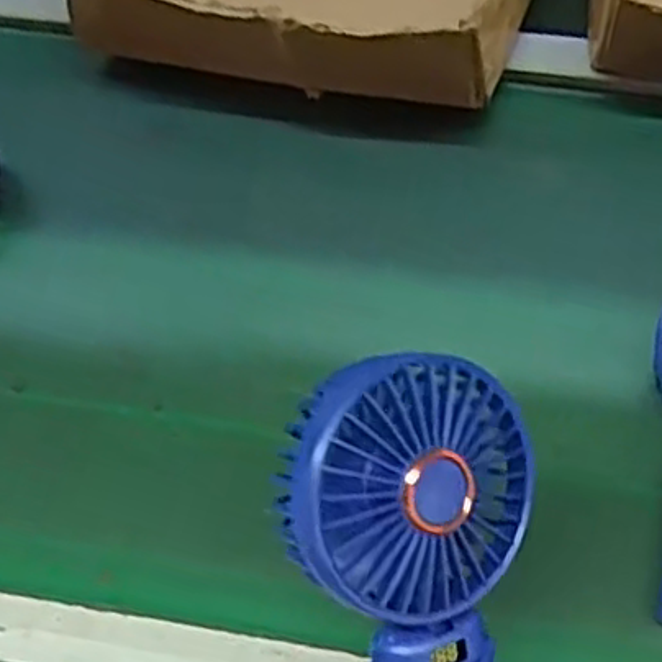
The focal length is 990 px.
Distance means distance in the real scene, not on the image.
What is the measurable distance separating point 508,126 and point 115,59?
26.1 centimetres

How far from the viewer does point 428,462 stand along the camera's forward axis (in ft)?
1.033

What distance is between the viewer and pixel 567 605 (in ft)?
1.415

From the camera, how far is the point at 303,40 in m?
0.627

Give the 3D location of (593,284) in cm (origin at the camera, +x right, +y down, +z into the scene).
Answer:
(15.6, -2.8, 57.6)

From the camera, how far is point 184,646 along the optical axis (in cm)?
43.9

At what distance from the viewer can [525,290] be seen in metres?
0.582

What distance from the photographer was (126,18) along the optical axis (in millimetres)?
665

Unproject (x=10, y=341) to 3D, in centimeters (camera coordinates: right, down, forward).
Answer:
(-17.1, 0.8, 57.0)

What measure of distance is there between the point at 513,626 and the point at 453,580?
5.10 inches

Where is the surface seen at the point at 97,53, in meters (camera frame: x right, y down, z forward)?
(-0.148, -0.178, 0.695)

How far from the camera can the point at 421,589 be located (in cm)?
31.5

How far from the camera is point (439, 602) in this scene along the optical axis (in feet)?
1.043

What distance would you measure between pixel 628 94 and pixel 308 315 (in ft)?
0.838

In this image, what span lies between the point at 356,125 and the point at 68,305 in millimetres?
224

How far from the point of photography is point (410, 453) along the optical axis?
12.38 inches

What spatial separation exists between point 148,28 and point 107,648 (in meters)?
0.394

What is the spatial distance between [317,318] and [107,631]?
0.692 ft
